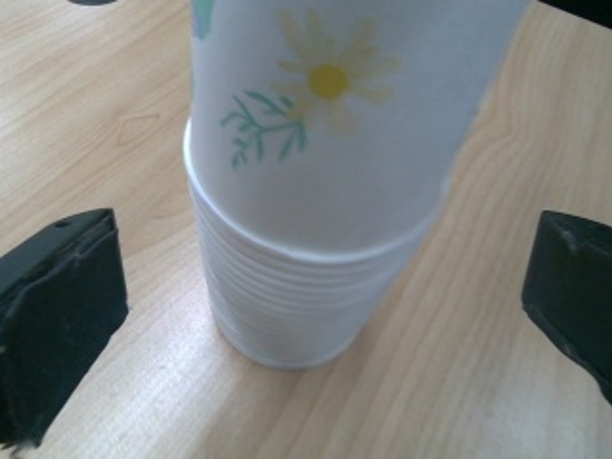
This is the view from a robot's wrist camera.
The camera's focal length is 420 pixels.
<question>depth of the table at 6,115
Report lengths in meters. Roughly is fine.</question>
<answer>approximately 0.23 m</answer>
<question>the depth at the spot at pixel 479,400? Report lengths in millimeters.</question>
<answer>approximately 180 mm</answer>
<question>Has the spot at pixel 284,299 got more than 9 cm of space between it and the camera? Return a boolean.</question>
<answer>true</answer>
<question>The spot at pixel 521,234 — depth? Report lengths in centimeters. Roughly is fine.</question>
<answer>approximately 23 cm</answer>
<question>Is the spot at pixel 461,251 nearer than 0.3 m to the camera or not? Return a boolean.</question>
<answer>true</answer>
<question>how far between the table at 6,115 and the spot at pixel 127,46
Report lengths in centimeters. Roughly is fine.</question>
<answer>approximately 9 cm</answer>
